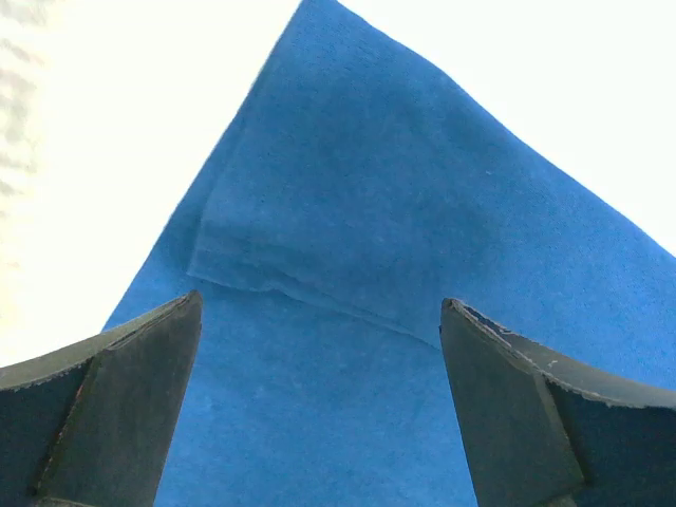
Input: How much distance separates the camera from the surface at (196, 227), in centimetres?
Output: 17.7 centimetres.
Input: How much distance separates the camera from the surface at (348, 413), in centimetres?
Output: 20.2 centimetres.
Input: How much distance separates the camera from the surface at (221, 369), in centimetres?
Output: 19.2 centimetres.
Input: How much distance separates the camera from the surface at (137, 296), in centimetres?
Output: 18.8 centimetres.
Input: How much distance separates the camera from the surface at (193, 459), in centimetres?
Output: 19.8 centimetres.
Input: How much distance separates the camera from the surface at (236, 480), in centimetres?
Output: 20.3 centimetres.
